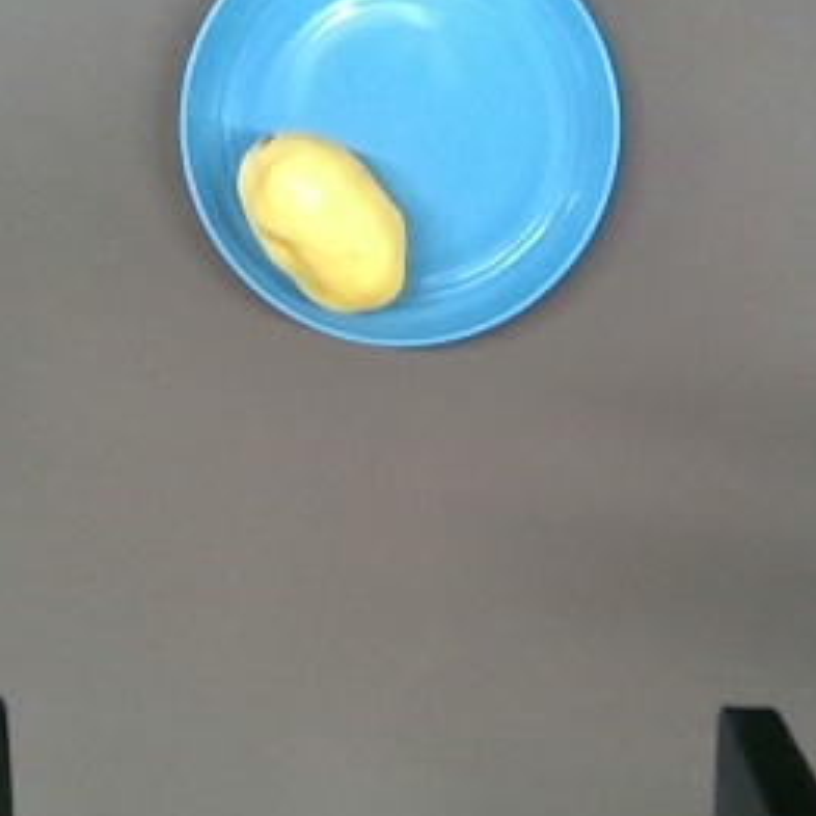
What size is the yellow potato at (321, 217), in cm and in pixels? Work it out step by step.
Actual size ≈ 8.9 cm
Edges: (265, 142), (387, 304)
Size in the image = √((387 − 265)² + (304 − 142)²) = 203 px
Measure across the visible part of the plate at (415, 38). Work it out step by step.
Actual size ≈ 19.9 cm
Edges: (182, 126), (618, 126)
Size in the image = 618 − 182 = 436 px
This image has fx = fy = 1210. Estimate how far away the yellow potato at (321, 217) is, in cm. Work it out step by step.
Depth = focal length × actual size ÷ size in the image = 1210 × 8.9 ÷ 203 = 53.0 cm
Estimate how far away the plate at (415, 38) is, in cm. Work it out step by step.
Depth = focal length × actual size ÷ size in the image = 1210 × 19.9 ÷ 436 = 55.2 cm
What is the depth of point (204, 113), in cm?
55.5
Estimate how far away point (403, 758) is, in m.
0.638
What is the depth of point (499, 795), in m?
0.643
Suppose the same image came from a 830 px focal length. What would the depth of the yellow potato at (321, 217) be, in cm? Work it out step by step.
Depth = focal length × actual size ÷ size in the image = 830 × 8.9 ÷ 203 = 36.4 cm
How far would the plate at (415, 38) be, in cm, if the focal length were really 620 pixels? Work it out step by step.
Depth = focal length × actual size ÷ size in the image = 620 × 19.9 ÷ 436 = 28.3 cm
